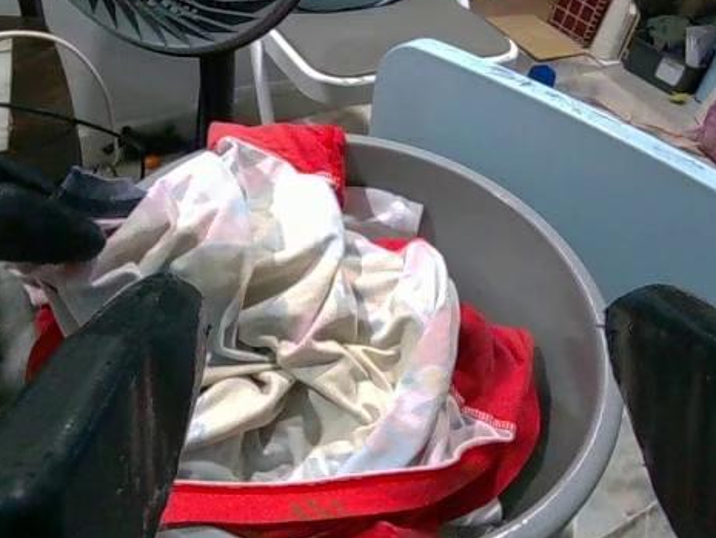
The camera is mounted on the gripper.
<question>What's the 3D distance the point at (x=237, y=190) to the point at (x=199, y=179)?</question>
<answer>approximately 0.020 m</answer>
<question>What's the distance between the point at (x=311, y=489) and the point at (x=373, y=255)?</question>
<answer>approximately 0.146 m</answer>
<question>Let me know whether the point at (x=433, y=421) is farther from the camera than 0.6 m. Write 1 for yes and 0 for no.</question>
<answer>0</answer>
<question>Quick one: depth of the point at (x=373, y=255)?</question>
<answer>approximately 0.362 m</answer>
